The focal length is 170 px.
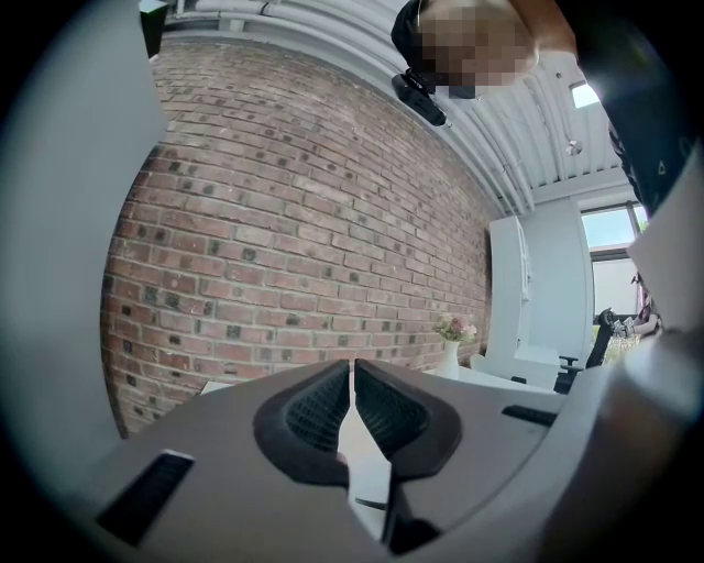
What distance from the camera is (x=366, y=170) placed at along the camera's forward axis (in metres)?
0.698

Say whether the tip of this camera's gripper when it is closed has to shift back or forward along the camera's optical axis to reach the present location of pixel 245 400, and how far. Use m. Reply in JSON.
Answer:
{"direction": "back", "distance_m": 0.058}

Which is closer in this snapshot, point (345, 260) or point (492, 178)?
point (345, 260)

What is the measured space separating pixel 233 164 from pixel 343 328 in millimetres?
715

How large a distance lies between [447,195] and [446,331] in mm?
965

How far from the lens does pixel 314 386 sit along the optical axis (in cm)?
6.8

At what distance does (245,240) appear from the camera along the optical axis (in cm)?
46.2

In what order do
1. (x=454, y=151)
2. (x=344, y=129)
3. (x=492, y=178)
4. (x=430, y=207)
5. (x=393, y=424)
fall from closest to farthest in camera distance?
(x=393, y=424) < (x=344, y=129) < (x=430, y=207) < (x=454, y=151) < (x=492, y=178)

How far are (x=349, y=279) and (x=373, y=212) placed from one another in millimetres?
321

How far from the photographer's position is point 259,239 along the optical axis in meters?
0.481

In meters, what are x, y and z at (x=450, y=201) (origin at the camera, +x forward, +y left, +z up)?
(1.049, -0.726, 0.564)

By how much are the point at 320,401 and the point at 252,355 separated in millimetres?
518

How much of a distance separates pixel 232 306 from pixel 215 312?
0.059m

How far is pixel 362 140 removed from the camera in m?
0.702

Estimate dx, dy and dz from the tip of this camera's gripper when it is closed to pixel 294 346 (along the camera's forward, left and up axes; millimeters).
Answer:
(407, 198, -176)

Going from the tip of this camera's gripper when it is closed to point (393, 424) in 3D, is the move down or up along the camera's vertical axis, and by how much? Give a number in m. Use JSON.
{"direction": "down", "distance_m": 0.017}

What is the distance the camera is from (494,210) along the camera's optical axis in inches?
64.26

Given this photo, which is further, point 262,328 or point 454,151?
point 454,151

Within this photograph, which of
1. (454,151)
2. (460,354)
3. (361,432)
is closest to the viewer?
(361,432)

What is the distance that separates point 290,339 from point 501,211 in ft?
9.660

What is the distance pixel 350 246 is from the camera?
0.635 m

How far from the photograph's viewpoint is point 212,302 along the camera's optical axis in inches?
16.11

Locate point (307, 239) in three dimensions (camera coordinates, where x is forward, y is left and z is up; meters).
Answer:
(0.557, 0.151, 0.137)

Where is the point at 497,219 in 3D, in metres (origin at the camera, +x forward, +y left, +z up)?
(1.669, -1.892, 0.767)

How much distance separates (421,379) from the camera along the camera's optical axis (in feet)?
0.229

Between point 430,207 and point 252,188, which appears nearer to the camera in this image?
point 252,188

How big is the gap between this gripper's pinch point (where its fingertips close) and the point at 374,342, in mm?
605
